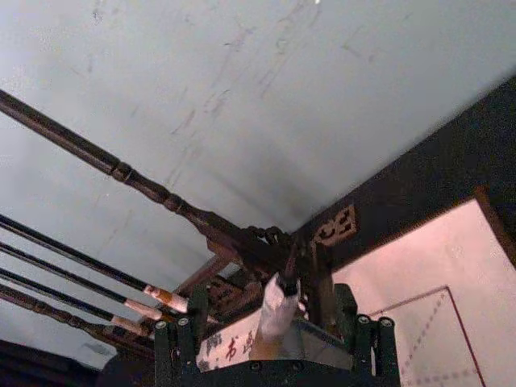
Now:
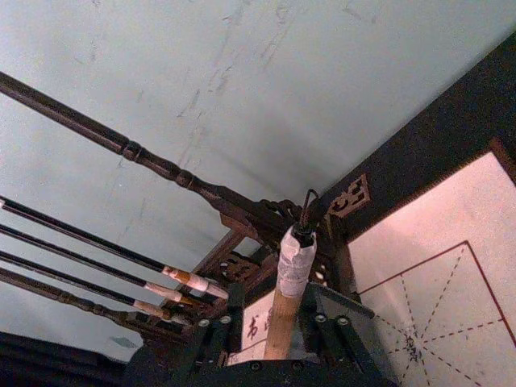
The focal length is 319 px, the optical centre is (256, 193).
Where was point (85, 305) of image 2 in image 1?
[61, 316]
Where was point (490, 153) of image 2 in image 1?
[474, 201]
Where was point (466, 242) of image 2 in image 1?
[447, 287]
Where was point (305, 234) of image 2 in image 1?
[290, 284]
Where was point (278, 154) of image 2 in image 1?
[269, 177]
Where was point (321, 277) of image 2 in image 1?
[303, 309]
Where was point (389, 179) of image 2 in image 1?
[376, 213]
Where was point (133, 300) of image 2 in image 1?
[111, 315]
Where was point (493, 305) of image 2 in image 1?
[469, 356]
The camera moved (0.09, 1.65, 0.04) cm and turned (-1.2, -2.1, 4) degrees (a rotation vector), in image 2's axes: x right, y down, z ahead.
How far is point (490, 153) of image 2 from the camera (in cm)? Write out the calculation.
Same point in image 1: (474, 201)
Lens distortion: small
Without the rotation = (474, 201) rotated by (1.2, 2.1, -4) degrees = (491, 178)
Disparity in y = 178 − 153 = 25 px
Pixels from centre = 178 − 193 = -15 px
Depth = (focal length × move down − pixels from centre × move ahead) / disparity = (319 × 1.65 − (-15) × 0.04) / 25 = (526.35 − (-0.6)) / 25 = 526.95 / 25 = 21.1 cm
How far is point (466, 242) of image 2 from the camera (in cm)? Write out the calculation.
Same point in image 1: (447, 287)
Lens distortion: small
Without the rotation = (447, 287) rotated by (1.2, 2.1, -4) degrees = (468, 268)
Disparity in y = 268 − 242 = 26 px
Pixels from centre = 268 − 193 = 75 px
Depth = (focal length × move down − pixels from centre × move ahead) / disparity = (319 × 1.65 − 75 × 0.04) / 26 = (526.35 − 3) / 26 = 523.35 / 26 = 20.1 cm
